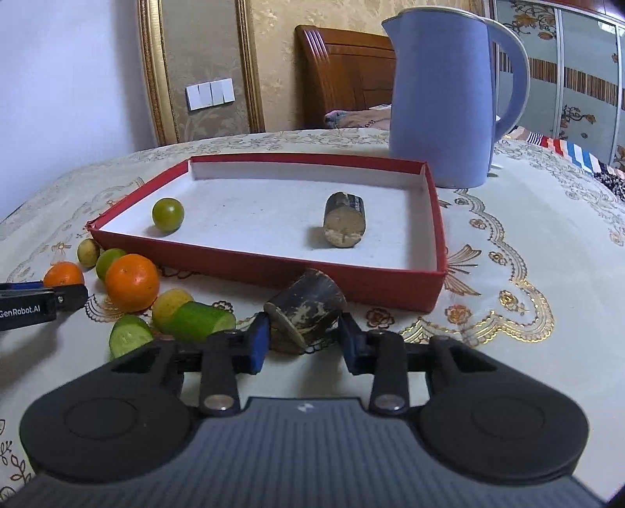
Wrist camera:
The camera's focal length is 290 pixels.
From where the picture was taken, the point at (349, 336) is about 10.7 cm away.
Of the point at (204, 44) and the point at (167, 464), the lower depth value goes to the point at (167, 464).
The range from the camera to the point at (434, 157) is 32.3 cm.
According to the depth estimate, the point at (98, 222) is 25.3 cm from the camera.
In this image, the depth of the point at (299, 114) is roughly 117.8 cm.
